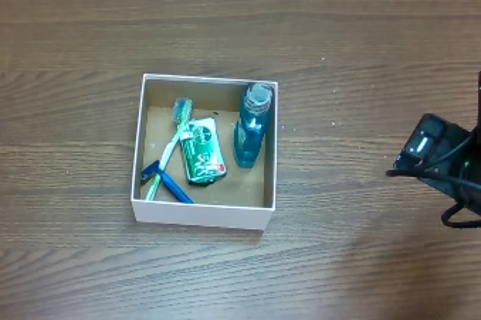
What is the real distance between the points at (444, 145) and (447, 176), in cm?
3.2
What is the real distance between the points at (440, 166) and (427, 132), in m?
0.040
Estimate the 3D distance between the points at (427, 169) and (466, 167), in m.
0.053
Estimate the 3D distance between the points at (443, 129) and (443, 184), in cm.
5.6
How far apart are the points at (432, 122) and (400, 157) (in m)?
0.048
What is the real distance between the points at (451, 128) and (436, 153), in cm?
3.0
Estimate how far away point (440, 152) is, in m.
0.651
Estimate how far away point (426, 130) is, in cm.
67.1
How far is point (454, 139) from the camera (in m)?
0.648
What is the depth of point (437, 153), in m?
0.651
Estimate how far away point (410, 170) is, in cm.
68.1
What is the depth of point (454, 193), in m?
0.650
